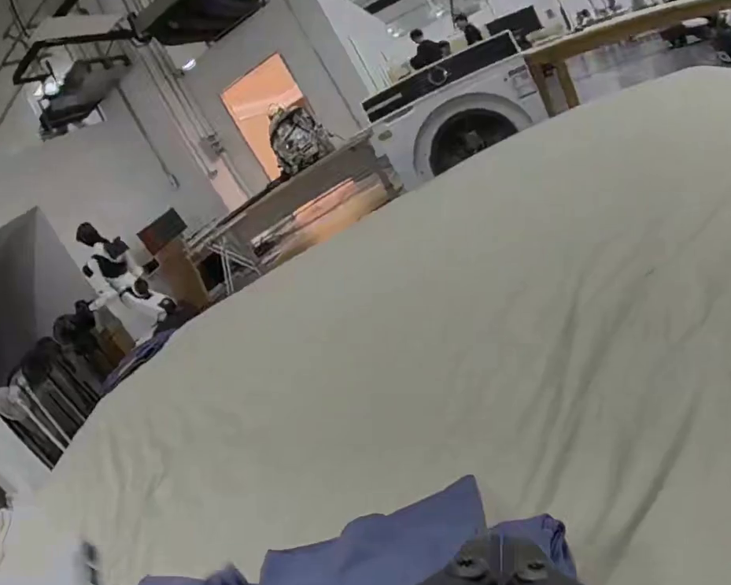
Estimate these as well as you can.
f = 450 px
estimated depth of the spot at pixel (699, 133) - 49.3 cm.
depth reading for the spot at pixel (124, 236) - 551.9 cm.
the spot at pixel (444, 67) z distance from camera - 142.6 cm.
